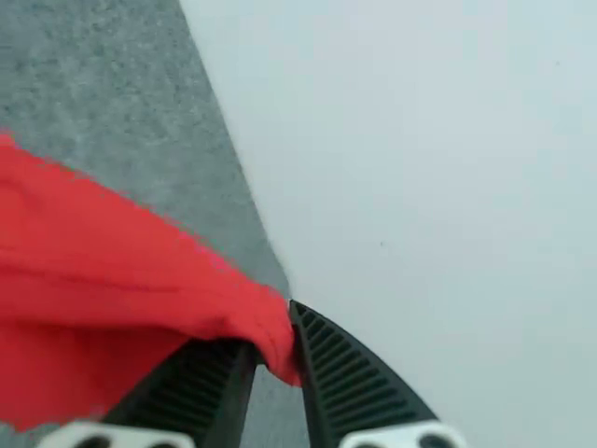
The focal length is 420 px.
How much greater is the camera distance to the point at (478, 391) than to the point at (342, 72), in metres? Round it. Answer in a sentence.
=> It's 0.09 meters farther away.
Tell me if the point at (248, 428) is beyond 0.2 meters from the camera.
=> yep
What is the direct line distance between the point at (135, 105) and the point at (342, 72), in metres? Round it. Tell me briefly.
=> Close to 0.18 meters.
